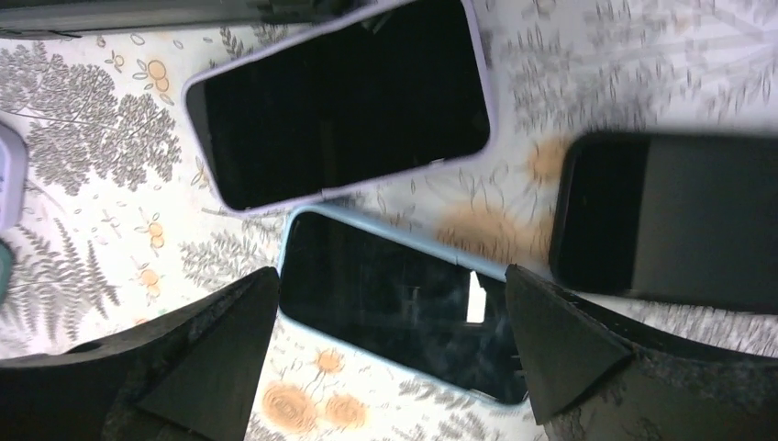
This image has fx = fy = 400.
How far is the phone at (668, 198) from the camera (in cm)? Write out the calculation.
True span ≈ 7.3 cm
Endpoints: (662, 300), (673, 134)
Apparent span = sqrt((673 - 662)^2 + (300 - 134)^2) = 166 px
Distance = focal length * true span / apparent span = 400 * 7.3 / 166 = 17.6 cm
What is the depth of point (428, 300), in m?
0.20
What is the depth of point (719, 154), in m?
0.15
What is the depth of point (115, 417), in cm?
6.3
